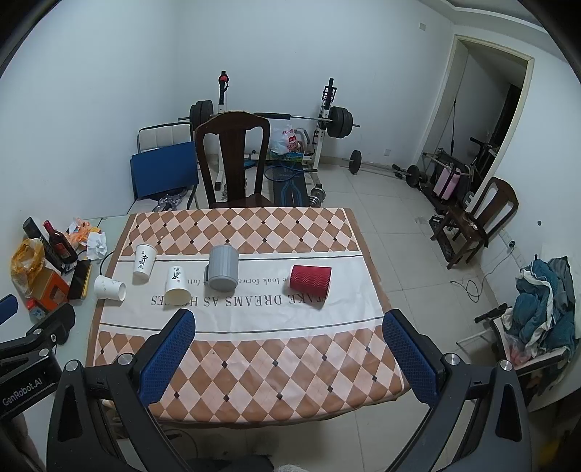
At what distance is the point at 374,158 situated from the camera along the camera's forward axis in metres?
2.700

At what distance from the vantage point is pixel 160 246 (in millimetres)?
671

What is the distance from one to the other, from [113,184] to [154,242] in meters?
0.703

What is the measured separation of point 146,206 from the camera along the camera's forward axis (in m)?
1.226

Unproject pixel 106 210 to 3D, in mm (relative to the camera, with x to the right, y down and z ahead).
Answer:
(-999, -198, 912)

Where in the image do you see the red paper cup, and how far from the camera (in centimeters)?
(312,279), 58.0 centimeters

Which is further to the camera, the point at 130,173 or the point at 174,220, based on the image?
the point at 130,173

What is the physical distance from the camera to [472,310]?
1.469m

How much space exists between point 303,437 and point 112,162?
5.925 ft

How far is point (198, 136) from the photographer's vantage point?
1.017 meters

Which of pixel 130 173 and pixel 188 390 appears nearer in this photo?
pixel 188 390

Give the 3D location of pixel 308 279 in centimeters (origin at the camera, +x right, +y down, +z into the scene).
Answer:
(5.2, 8.6, 58.1)

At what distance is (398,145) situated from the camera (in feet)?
8.379

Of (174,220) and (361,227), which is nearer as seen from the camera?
(174,220)

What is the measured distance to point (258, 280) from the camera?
640 millimetres

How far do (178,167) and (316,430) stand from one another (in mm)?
1748

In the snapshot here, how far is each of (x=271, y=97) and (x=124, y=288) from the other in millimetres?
2215

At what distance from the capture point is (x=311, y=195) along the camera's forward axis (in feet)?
6.630

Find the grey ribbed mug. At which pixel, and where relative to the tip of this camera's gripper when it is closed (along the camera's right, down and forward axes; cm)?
[223, 268], offset (-17.0, 1.8, 43.0)
